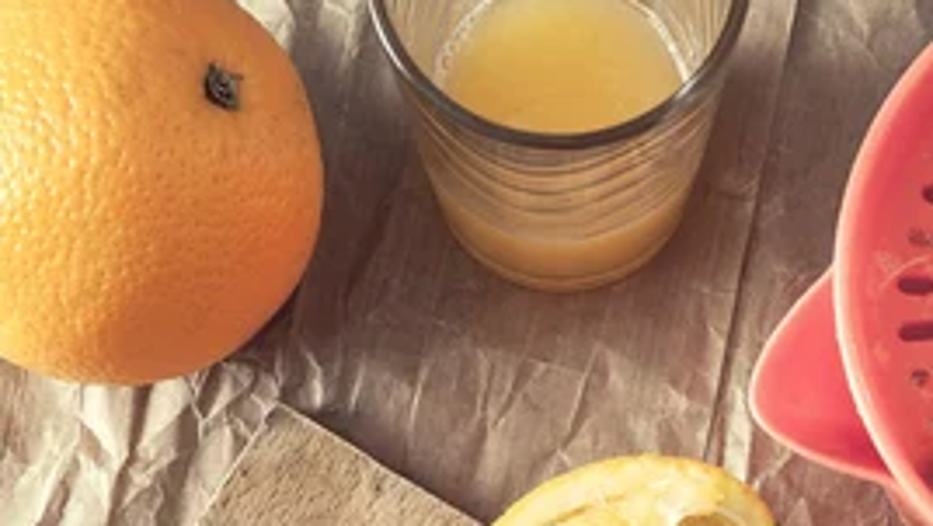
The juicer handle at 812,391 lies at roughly 61 cm from the camera.
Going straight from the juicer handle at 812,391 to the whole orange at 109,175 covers 13 cm.
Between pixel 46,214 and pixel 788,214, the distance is 15 cm.
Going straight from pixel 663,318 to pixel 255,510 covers 9 cm.
